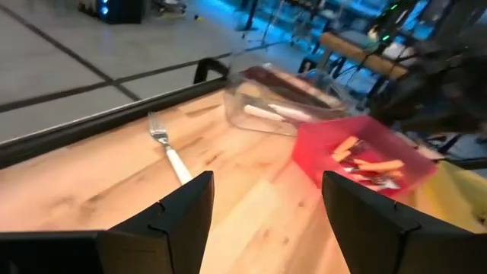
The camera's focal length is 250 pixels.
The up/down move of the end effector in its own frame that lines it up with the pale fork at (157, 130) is 70 mm down.
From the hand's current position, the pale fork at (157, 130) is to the left.
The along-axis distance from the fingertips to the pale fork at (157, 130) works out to 293 mm.
